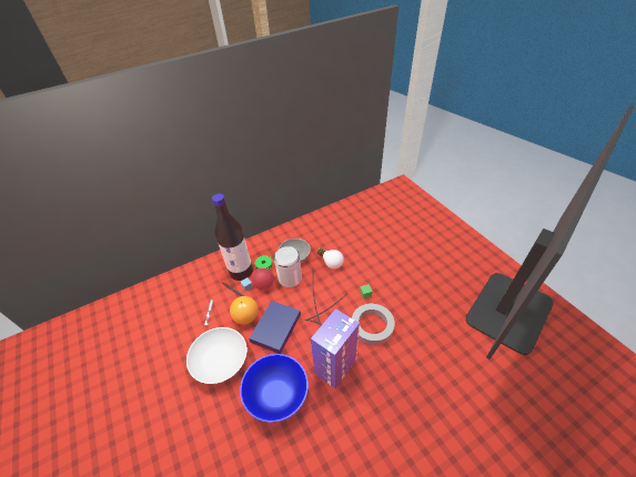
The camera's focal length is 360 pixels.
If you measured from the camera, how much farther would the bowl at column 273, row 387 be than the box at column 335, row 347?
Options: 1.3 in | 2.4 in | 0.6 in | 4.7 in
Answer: 4.7 in
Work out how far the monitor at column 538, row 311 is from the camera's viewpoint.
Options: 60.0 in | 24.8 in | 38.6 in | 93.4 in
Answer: 38.6 in
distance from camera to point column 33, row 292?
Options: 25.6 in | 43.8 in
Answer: 43.8 in
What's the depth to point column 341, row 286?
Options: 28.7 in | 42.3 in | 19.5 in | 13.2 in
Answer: 42.3 in
